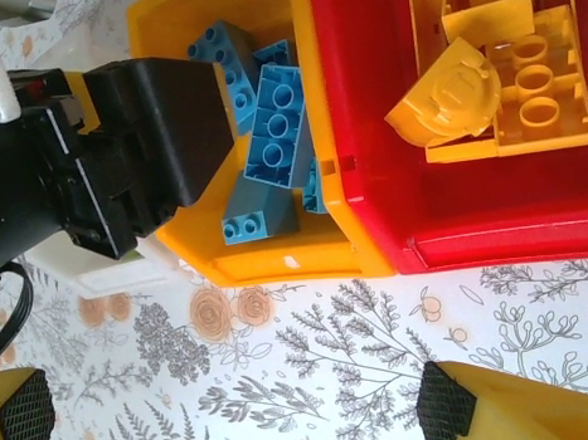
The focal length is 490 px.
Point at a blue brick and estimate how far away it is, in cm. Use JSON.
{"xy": [280, 154], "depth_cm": 28.0}
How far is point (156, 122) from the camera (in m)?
0.18
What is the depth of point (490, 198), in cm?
24.1
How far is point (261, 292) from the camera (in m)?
0.34
